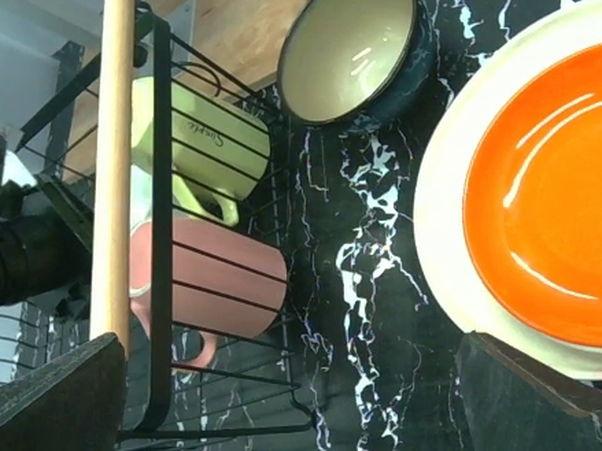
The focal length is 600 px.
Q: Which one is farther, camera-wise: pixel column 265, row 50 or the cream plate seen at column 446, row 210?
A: pixel column 265, row 50
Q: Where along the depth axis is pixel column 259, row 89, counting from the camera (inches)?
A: 23.0in
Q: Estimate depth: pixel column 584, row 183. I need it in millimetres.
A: 303mm
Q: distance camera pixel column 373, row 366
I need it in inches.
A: 16.1in
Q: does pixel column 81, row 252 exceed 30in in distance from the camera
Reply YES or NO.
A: NO
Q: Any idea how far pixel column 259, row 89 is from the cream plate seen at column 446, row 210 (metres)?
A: 0.280m
